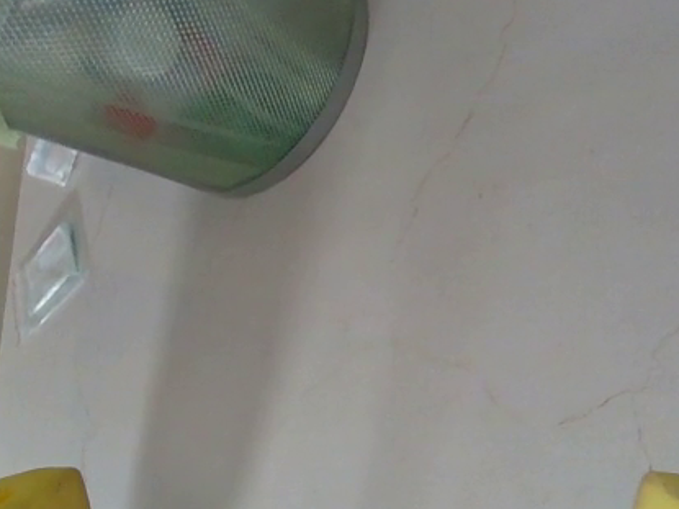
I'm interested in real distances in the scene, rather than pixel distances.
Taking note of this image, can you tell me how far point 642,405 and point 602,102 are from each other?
0.502ft

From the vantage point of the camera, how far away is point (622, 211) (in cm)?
30.8

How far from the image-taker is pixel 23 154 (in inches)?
33.65

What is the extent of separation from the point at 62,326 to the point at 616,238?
0.526 m

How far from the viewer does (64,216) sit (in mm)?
685

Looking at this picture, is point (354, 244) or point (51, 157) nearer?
point (354, 244)

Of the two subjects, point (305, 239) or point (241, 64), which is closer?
point (241, 64)

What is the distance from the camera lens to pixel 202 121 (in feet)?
1.327

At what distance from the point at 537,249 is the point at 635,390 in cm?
8.5

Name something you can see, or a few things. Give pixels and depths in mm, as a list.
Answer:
- bin (159, 61): 362 mm
- table (568, 207): 326 mm

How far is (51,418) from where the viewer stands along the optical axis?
60.9cm

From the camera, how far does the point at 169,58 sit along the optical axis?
364 millimetres

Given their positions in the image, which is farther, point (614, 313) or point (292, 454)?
point (292, 454)

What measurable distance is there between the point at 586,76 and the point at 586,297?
11.9cm

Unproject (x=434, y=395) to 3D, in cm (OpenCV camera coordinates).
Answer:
(5.2, 7.7, 35.0)

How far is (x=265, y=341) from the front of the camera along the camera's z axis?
0.445 meters

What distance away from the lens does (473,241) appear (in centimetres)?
35.7

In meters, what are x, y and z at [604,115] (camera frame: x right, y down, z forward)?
(0.135, -0.071, 0.326)
